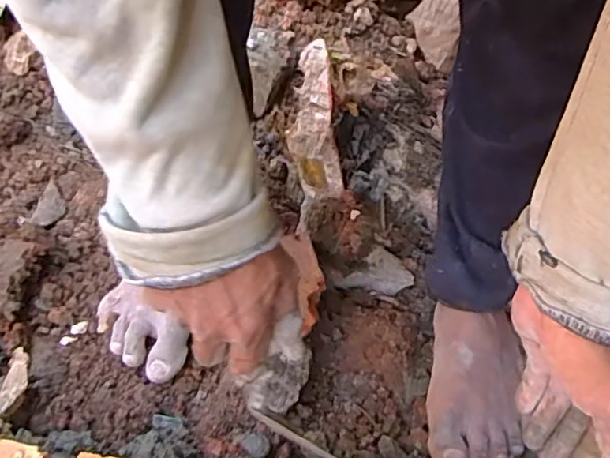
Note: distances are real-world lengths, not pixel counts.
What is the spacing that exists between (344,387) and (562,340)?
264 millimetres

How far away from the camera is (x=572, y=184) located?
0.941ft

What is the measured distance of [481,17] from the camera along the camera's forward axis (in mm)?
428

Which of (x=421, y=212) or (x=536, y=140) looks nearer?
(x=536, y=140)

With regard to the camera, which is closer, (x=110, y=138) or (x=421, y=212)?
(x=110, y=138)

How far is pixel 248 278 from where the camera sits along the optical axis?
34.5 centimetres

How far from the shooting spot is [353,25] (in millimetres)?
788

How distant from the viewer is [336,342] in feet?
1.91

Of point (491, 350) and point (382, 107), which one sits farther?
point (382, 107)

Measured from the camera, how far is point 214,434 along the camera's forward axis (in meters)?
0.50

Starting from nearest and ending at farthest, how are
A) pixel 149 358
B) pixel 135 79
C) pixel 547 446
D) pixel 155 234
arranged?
pixel 135 79, pixel 155 234, pixel 547 446, pixel 149 358

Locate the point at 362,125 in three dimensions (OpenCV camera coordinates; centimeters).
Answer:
(6.8, -12.2, 67.7)

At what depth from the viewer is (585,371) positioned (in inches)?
12.42

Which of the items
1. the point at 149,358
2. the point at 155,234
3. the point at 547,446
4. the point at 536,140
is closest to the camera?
the point at 155,234

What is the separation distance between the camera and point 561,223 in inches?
11.82

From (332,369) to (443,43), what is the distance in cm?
49.5

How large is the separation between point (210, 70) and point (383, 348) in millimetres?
358

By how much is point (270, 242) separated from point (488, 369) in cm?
28.5

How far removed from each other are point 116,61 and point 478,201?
336mm

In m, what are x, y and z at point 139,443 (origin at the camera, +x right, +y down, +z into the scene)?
(-0.130, 0.168, 0.450)

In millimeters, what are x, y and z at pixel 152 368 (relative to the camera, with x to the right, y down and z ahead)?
(-135, 124, 512)

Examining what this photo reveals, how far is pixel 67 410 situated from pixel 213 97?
0.34 meters

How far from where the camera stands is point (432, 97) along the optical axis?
76.4cm
